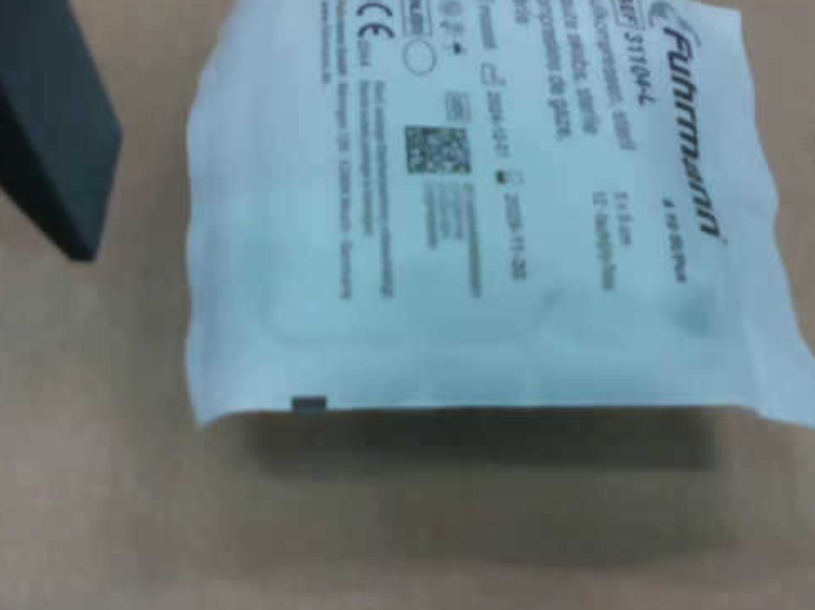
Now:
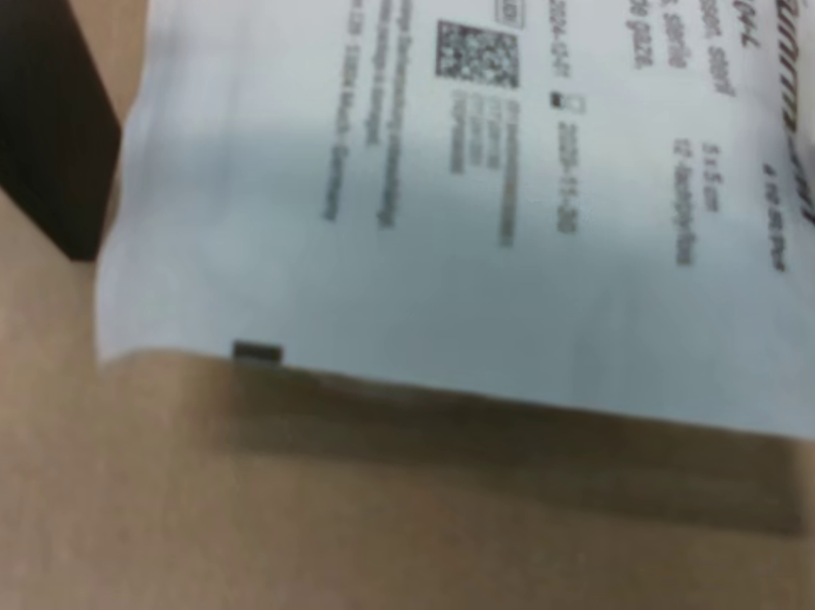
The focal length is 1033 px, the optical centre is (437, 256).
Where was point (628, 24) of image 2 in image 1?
[549, 103]
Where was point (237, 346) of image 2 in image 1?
moved
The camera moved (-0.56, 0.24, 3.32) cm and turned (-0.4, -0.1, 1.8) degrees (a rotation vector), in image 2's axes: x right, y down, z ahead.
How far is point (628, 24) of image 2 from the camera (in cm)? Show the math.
Same point in image 1: (549, 103)
Lens distortion: small
Without the rotation = (549, 103) rotated by (0.4, 0.1, -1.8) degrees = (546, 92)
Parallax in x = 546 − 628 = -82 px
Pixels from centre = 546 − 437 = 109 px
Depth = (focal length × move right − pixels from centre × move ahead) ÷ parallax = (1033 × (-0.56) − 109 × 3.32) ÷ (-82) = (-578.48 − 361.88) ÷ (-82) = -940.36 ÷ (-82) = 11.5 cm
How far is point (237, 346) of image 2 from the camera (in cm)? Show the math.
Same point in image 1: it moved, so can't triangulate
Estimated depth ≈ 9.1 cm
